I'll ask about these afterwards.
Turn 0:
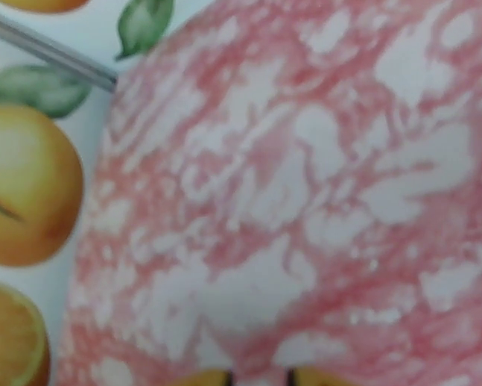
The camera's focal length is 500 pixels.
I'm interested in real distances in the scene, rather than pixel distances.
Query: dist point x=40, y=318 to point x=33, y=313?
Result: 0.5 in.
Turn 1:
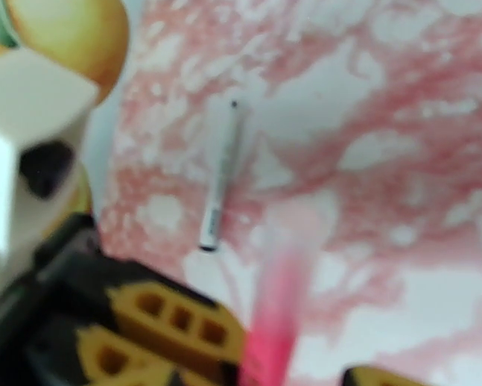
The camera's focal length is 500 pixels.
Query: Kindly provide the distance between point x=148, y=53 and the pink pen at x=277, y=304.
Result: 24.2 in.
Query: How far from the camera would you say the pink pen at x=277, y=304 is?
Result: 4.9 in.
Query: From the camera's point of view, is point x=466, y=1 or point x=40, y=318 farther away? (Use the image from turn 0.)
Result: Point x=40, y=318.
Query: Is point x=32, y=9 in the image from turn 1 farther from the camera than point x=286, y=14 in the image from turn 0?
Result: Yes.
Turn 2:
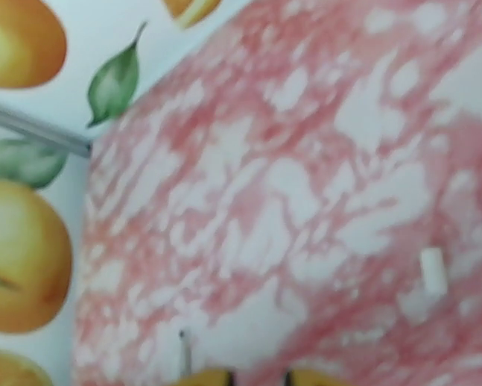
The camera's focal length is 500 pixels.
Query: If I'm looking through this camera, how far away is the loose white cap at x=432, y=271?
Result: 11.8 in.
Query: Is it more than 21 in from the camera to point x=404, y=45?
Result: No.
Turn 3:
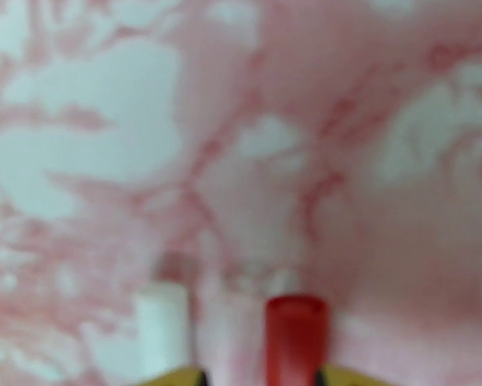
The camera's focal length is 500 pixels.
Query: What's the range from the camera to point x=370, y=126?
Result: 4.8 in.
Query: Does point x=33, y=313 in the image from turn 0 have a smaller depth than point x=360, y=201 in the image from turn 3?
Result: No.
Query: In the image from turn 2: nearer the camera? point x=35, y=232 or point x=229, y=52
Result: Point x=229, y=52.
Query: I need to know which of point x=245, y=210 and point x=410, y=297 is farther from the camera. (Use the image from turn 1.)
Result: Point x=245, y=210.
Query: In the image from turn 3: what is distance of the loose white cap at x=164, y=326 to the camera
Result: 5.3 in.
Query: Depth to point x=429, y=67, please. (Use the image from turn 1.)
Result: 11.4 in.
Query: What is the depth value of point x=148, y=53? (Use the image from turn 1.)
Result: 26.7 in.
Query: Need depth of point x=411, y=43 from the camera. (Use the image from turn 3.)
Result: 4.6 in.
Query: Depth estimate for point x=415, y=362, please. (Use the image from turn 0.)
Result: 10.3 in.
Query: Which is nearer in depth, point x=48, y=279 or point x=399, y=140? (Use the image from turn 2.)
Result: Point x=399, y=140.
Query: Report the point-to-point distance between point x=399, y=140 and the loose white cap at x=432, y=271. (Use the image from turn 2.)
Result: 4.4 in.
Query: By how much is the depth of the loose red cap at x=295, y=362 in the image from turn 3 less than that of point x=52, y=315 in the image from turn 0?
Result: 25.8 in.
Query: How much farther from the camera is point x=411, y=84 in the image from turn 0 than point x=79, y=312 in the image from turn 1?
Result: 6.2 in.
